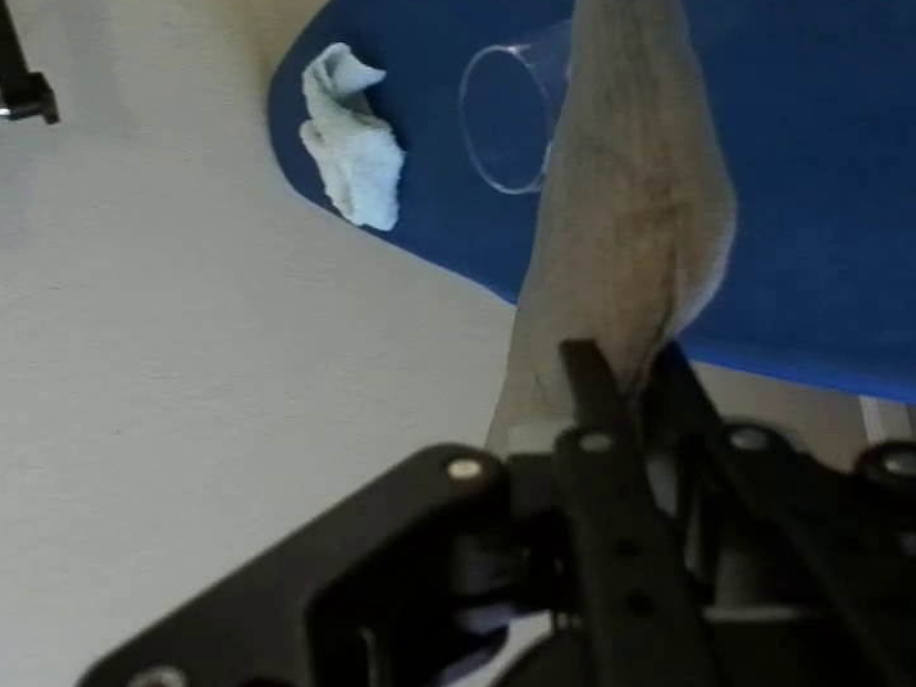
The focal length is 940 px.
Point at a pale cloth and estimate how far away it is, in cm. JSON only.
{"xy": [633, 242], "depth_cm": 17.1}
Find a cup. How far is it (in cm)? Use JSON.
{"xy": [514, 78], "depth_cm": 45.6}
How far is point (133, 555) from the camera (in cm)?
93.7
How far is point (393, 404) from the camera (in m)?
1.081
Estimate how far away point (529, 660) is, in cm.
9.1
